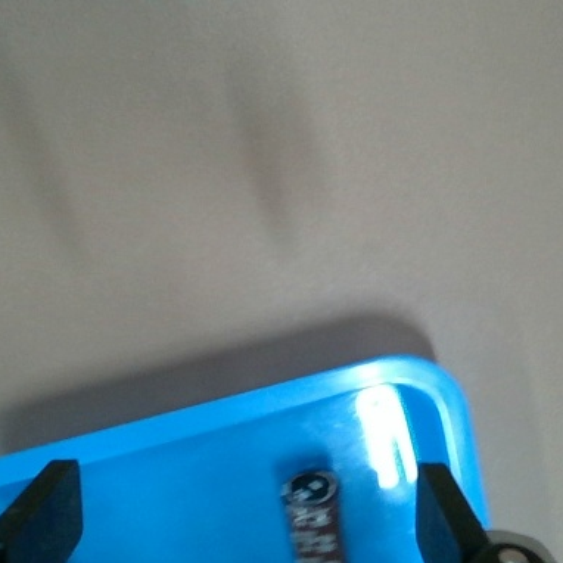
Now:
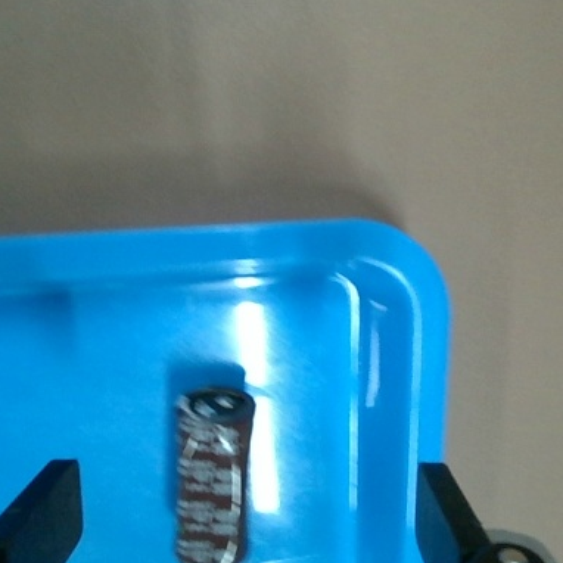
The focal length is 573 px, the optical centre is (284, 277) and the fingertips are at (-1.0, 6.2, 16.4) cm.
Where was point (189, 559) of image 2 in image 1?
out of view
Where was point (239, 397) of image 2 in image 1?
[325, 479]
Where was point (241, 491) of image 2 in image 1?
[338, 547]
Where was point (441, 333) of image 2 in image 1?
[464, 422]
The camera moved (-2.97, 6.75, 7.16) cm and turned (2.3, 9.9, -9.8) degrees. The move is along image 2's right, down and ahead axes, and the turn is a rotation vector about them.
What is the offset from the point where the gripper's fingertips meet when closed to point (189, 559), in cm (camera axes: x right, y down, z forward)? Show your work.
Same point in image 1: out of view, so can't triangulate
Estimated depth ≈ 20.2 cm
Right of the camera = (x - centre x) × depth / focal length = (189 - 284) × 20.2 / 573 = -3.3 cm
Down from the camera = (y - centre y) × depth / focal length = (559 - 277) × 20.2 / 573 = 9.9 cm
Offset = (right, down, depth) - fingertips = (-3.3, 9.9, 20.2) - (-1.0, 6.2, 16.4) = (-2.3, 3.7, 3.8) cm
Would the fingertips close on that exact spot? no
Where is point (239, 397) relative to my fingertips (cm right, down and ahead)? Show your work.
Same point in image 1: (325, 479)
Lens distortion: small
Without the rotation = (325, 479) rotated by (-2.3, -9.9, 9.8) degrees = (188, 502)
Shift in y = 502 - 397 = 105 px
Pixels from centre = 502 - 277 = 225 px
Depth = (focal length × move down - pixels from centre × move ahead) / shift = (573 × 6.75 - 225 × 7.16) / 105 = (3867.75 - 1611) / 105 = 2256.75 / 105 = 21.5 cm
Right of the camera = (x - centre x) × depth / focal length = (239 - 284) × 21.5 / 573 = -1.7 cm
Down from the camera = (y - centre y) × depth / focal length = (397 - 277) × 21.5 / 573 = 4.5 cm
Offset = (right, down, depth) - fingertips = (-1.7, 4.5, 21.5) - (-1.0, 6.2, 16.4) = (-0.7, -1.7, 5.1) cm
Would the fingertips close on that exact spot? no
